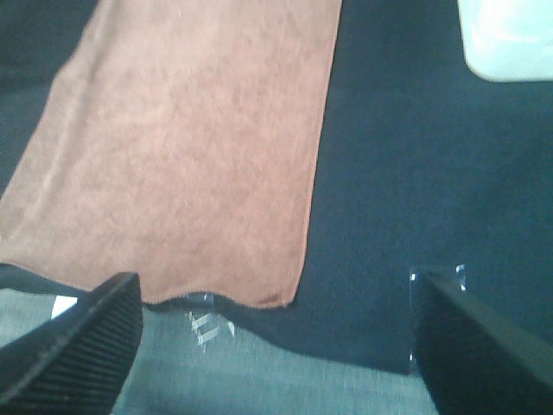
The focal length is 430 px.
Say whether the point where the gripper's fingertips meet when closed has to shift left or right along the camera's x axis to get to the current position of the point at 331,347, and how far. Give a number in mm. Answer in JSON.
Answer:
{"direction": "right", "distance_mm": 45}

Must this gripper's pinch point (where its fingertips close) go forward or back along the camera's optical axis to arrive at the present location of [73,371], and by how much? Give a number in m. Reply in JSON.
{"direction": "back", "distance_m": 0.038}

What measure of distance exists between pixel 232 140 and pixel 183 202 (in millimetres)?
82

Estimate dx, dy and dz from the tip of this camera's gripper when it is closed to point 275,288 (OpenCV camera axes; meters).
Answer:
(-0.001, 0.054, 0.263)

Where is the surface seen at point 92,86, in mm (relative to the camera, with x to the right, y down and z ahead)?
(-210, -121, 498)

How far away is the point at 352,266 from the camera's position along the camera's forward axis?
386mm

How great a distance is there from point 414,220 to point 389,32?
0.22 meters

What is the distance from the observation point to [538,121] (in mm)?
418

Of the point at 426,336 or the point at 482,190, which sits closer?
the point at 426,336

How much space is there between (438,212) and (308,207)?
0.12 metres

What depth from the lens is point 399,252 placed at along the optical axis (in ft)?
1.26

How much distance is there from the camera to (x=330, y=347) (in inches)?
14.26

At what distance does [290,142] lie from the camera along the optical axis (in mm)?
441

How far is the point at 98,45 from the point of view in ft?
1.70

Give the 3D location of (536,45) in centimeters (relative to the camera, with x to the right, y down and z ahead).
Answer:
(24.0, -13.6, 40.4)

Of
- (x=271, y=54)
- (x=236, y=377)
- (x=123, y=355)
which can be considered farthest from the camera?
(x=271, y=54)

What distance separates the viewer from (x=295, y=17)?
0.50 meters

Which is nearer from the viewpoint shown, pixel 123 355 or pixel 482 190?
pixel 123 355

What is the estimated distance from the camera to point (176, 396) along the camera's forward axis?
0.37 meters

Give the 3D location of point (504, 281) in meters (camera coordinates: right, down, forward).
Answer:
(0.191, 0.075, 0.366)

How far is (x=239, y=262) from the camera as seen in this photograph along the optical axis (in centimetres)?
39.5

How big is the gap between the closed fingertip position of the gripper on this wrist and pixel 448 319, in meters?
0.04

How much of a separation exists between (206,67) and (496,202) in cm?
33.0

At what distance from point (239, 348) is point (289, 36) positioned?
0.34m

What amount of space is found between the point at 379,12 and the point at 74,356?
49.5 centimetres

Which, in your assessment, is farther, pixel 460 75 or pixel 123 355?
pixel 460 75

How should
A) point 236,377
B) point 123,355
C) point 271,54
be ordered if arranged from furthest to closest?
1. point 271,54
2. point 236,377
3. point 123,355
